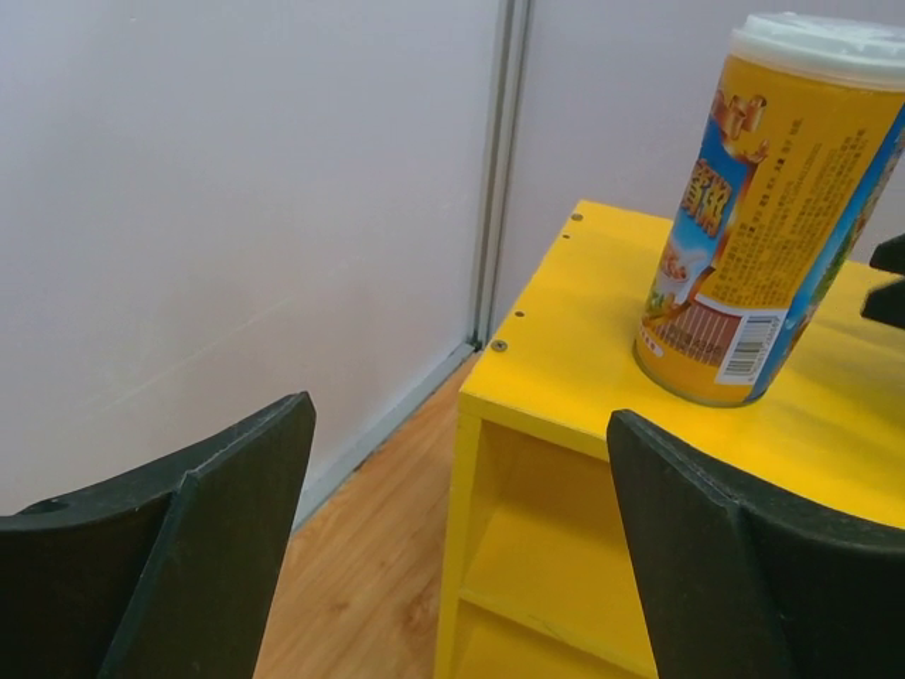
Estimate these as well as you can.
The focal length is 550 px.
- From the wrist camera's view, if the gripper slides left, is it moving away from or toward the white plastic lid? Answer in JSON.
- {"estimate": "away from"}
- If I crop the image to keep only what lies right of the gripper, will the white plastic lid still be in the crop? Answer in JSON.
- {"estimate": "yes"}
